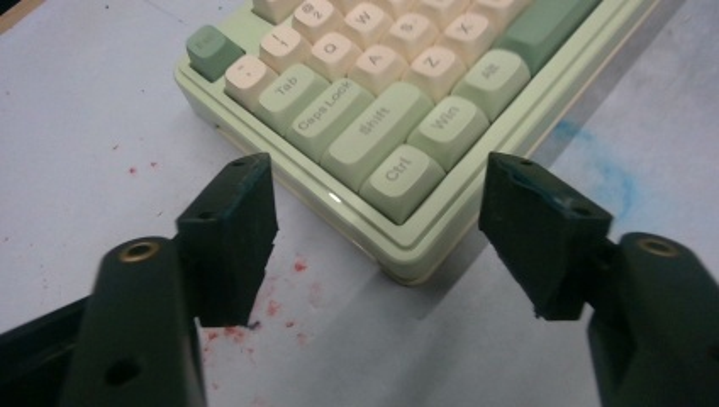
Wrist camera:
Question: Compute the depth of the surface at (x=621, y=317) in camera coordinates.
A. 6cm B. 11cm
Answer: A

Question: What is the direct line distance between the surface at (x=358, y=112) and the surface at (x=426, y=229)?
A. 5cm B. 16cm C. 9cm
Answer: A

Question: Which one's further back, the surface at (x=358, y=112) or the surface at (x=562, y=367)?
A. the surface at (x=358, y=112) B. the surface at (x=562, y=367)
Answer: A

Question: Measured from the camera, is the surface at (x=90, y=148) farther than the surface at (x=611, y=385)?
A. No B. Yes
Answer: B

Question: Need the farther of the surface at (x=670, y=255) and the surface at (x=426, y=229) from the camera.
A. the surface at (x=426, y=229) B. the surface at (x=670, y=255)
Answer: A

Question: Estimate, in the real 3D scene, the distance from the surface at (x=562, y=367) to the surface at (x=611, y=385).
A. 1cm B. 5cm C. 2cm D. 9cm
Answer: B

